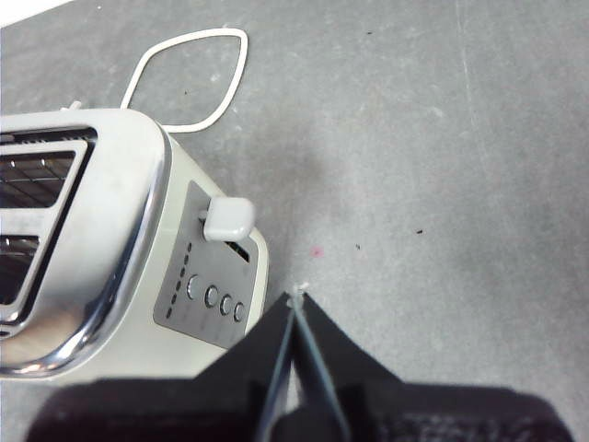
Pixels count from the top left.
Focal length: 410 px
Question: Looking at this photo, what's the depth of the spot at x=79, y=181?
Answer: 8.9 in.

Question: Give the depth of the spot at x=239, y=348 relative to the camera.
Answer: 3.6 in.

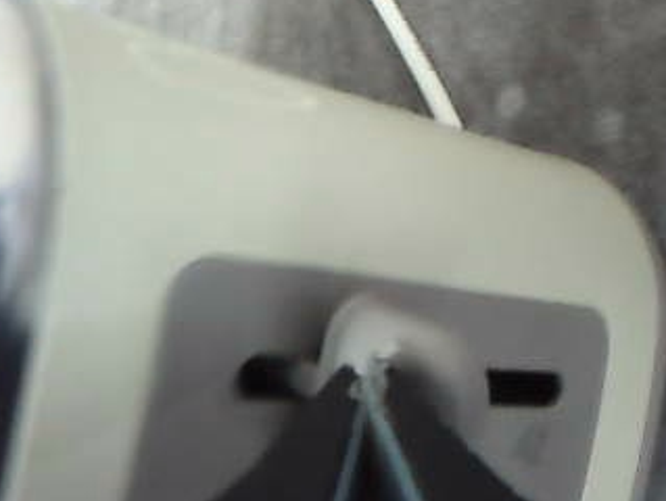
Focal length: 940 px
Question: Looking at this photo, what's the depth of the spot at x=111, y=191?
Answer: 5.3 in.

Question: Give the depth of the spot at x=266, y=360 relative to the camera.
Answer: 5.8 in.

